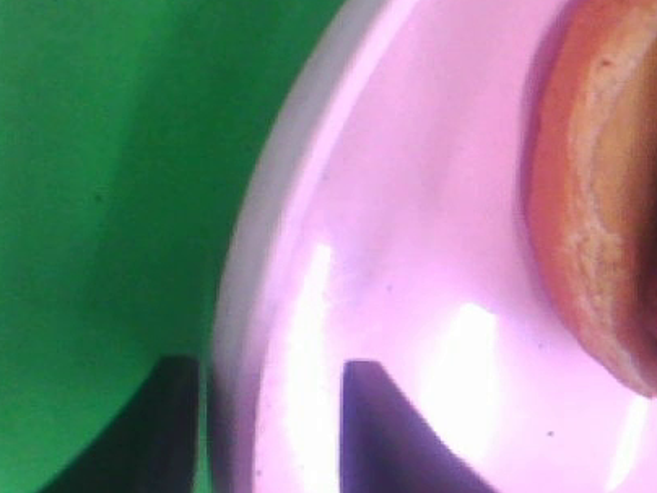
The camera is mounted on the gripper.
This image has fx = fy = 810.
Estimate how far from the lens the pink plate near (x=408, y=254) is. 15.2 cm
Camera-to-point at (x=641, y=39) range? 13.5 cm
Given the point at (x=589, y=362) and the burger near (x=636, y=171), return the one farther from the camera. the point at (x=589, y=362)
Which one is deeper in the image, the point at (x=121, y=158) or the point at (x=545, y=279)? the point at (x=545, y=279)
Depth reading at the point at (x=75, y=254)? 12.2 cm
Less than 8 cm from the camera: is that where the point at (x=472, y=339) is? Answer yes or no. no
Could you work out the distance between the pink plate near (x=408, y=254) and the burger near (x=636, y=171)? 4.1 cm
